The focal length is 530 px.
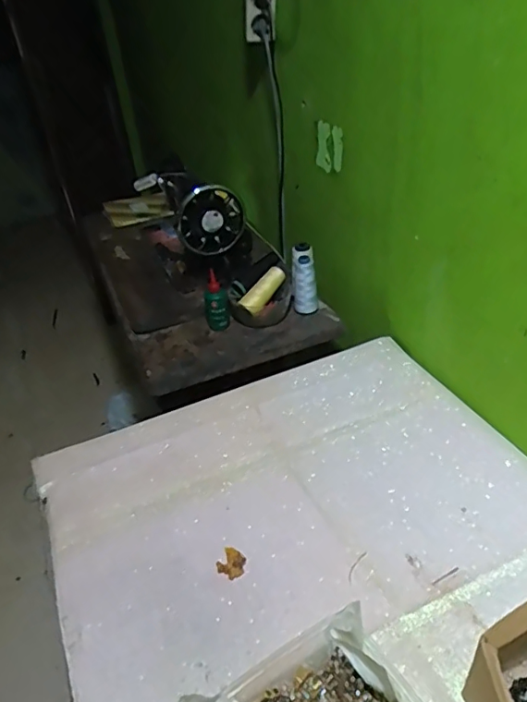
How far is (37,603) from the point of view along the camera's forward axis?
4.465 feet

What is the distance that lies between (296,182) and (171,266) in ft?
1.037

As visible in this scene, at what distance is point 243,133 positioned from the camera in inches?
50.34

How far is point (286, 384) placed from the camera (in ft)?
2.759

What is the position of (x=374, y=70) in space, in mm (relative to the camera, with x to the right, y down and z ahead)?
(160, -402, 756)

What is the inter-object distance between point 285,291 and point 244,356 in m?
0.155

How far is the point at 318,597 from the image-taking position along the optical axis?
1.878ft

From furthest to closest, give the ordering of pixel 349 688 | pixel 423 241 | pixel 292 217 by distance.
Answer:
1. pixel 292 217
2. pixel 423 241
3. pixel 349 688

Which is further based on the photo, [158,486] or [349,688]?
[158,486]

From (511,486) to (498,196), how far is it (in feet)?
1.164

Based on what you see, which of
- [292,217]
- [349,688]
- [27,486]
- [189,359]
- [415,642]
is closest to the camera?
[349,688]

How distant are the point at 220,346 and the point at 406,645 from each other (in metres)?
0.571

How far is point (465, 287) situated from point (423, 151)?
191 mm

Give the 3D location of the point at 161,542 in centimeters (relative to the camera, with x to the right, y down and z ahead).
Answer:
(-12.7, 23.8, 65.3)

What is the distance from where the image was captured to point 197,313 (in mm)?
1020

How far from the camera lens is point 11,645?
1.278 meters

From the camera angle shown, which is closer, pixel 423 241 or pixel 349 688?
pixel 349 688

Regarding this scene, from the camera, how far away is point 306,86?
0.916 m

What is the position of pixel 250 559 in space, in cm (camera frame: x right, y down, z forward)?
(-1.6, 24.6, 62.1)

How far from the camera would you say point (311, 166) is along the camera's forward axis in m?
1.010

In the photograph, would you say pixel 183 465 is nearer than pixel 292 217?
Yes

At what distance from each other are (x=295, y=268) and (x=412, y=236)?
0.798 feet

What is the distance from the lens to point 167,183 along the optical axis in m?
1.150
